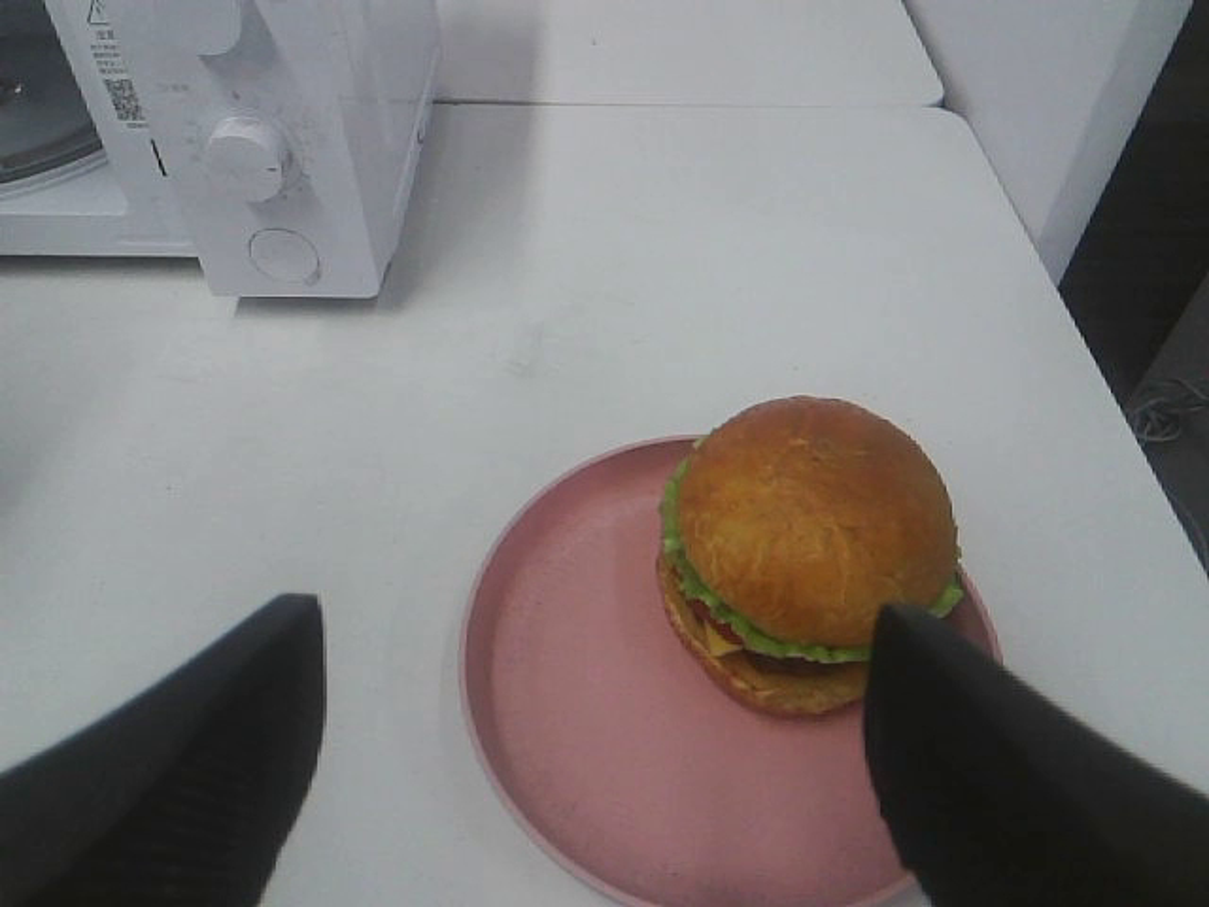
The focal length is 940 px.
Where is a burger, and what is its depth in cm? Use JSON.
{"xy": [807, 514], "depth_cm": 32.1}
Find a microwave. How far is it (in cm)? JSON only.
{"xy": [240, 136], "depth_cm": 43.5}
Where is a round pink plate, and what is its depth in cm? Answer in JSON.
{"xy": [673, 794], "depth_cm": 34.5}
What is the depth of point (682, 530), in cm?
35.1
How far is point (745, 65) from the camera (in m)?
0.728
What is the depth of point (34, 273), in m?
0.558
